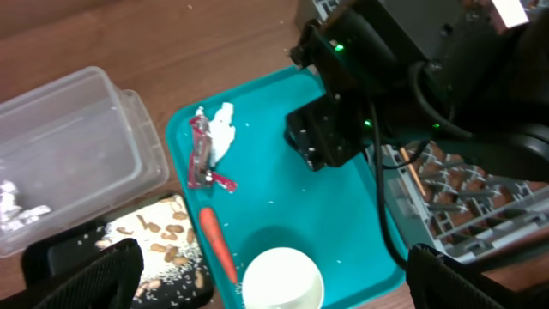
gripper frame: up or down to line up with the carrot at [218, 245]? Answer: Down
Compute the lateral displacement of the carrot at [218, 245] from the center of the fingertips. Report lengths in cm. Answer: Left by 9.2 cm
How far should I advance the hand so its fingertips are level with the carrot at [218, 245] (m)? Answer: 0.265 m
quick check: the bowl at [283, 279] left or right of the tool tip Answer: Right
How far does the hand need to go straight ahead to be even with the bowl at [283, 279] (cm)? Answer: 22.3 cm
